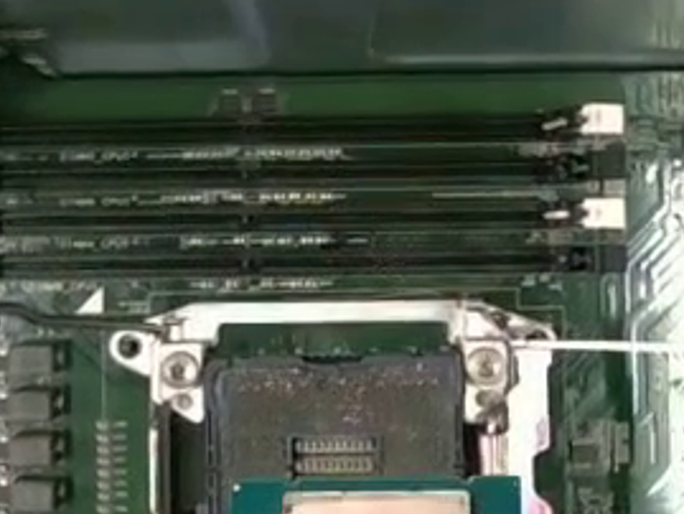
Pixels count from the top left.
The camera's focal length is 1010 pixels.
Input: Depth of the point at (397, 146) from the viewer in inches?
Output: 9.2 inches
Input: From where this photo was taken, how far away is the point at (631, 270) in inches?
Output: 9.4 inches
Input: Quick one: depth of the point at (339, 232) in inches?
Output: 9.2 inches
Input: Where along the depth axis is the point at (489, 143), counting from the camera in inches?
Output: 9.2 inches
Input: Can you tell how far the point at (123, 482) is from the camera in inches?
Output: 9.2 inches
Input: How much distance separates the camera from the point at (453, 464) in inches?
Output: 9.1 inches
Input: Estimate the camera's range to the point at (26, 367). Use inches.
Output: 9.0 inches
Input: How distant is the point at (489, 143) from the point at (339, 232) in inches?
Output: 1.6 inches
